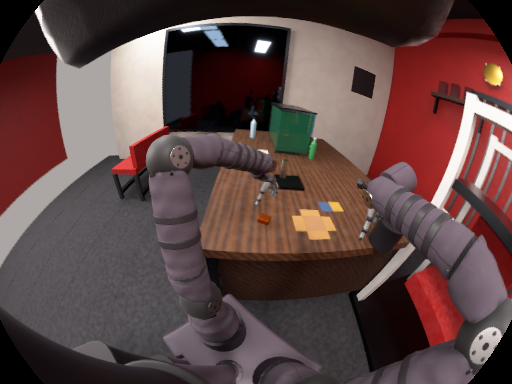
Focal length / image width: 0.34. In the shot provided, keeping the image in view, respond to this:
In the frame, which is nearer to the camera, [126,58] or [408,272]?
[408,272]

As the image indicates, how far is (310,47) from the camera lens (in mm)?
2364

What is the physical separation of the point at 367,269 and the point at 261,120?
3006 millimetres

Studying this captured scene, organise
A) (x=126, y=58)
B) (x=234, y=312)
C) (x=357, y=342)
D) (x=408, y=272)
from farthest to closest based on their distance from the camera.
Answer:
(x=126, y=58) → (x=408, y=272) → (x=357, y=342) → (x=234, y=312)

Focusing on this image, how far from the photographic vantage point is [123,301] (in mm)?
990

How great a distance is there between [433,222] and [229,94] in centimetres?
338.4

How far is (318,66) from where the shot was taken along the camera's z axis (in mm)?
2578

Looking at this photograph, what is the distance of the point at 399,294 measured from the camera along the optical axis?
45.16 inches

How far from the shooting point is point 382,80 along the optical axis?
2.570m

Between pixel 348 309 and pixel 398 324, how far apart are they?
602 millimetres

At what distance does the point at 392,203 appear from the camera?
0.234 meters

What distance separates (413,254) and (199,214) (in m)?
3.145

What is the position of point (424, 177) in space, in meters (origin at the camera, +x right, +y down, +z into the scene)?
(3.053, -0.263, 2.051)

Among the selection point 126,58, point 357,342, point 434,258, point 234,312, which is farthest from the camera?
point 126,58

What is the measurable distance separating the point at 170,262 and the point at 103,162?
494.8cm

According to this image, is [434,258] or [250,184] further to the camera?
[250,184]

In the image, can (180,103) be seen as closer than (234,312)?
No

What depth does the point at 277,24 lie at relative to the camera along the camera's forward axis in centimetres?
211.5

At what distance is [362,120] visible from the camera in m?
3.143

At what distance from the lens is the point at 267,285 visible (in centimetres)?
101.3

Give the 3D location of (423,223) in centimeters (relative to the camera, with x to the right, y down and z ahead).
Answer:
(24.4, 4.6, 16.3)

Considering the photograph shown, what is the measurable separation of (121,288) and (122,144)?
364.4cm

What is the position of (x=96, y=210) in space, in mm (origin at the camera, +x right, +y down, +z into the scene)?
(-2470, 287, 1850)
